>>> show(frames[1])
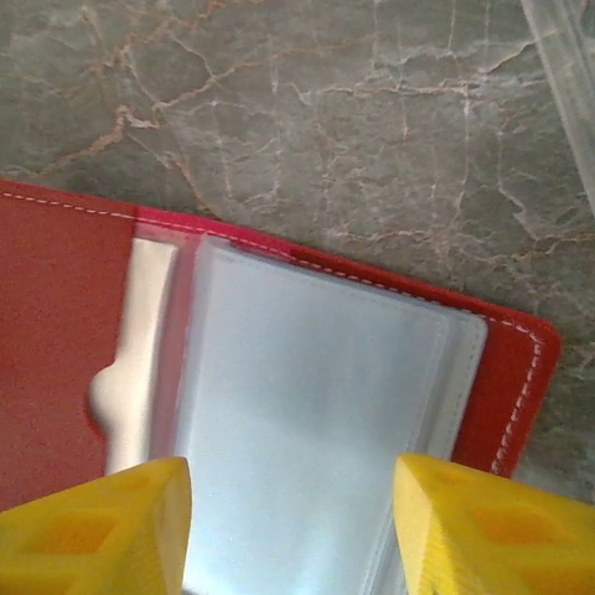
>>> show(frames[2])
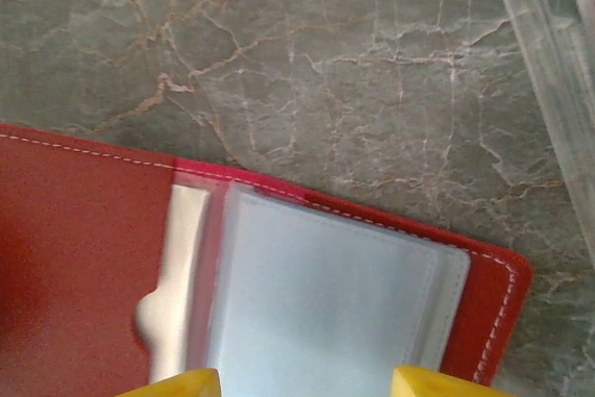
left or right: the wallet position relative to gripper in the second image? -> left
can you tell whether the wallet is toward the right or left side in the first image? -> left
